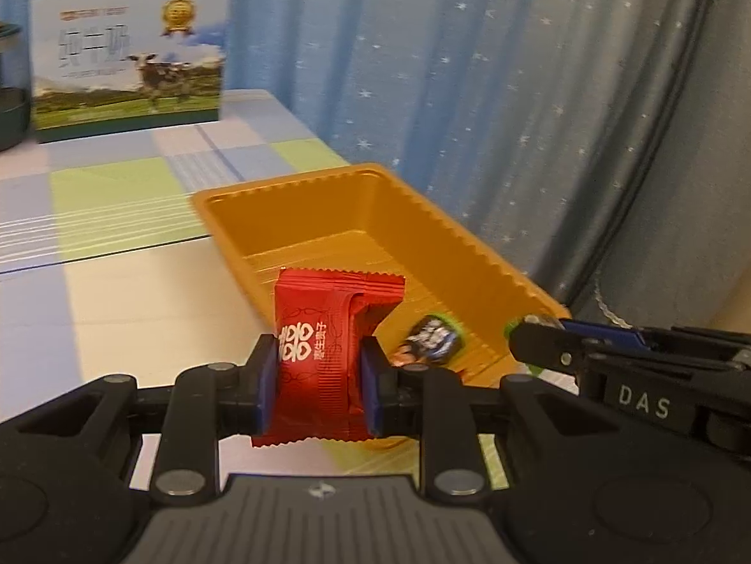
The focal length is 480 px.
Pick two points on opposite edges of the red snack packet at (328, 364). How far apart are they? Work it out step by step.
True size ≈ 5.4 cm
Opposite edges: (318, 438), (342, 271)
Size in pixels = √((342 - 318)² + (438 - 271)²) = 169 px
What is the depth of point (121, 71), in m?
0.575
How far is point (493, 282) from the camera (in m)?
0.395
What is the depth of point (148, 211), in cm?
47.9
